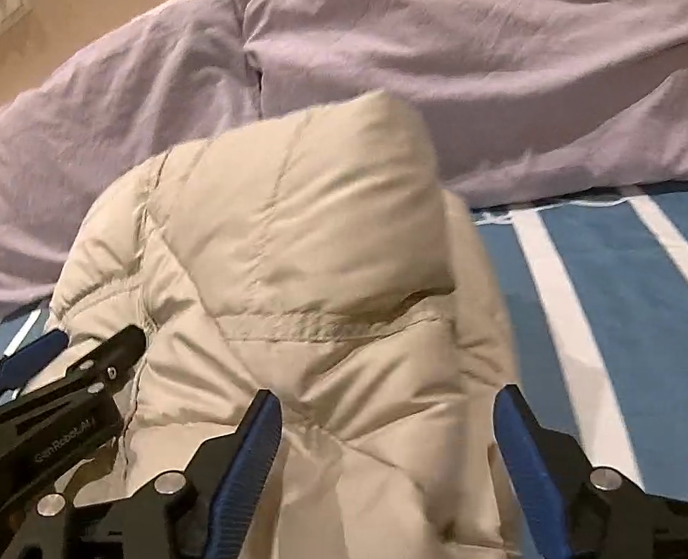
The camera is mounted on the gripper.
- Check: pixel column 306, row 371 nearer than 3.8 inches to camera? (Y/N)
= N.
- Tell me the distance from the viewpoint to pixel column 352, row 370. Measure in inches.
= 5
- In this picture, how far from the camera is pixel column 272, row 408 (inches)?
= 4
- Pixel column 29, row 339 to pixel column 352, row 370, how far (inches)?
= 22
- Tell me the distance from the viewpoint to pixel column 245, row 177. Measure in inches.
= 7
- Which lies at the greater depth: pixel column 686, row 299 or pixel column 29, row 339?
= pixel column 29, row 339
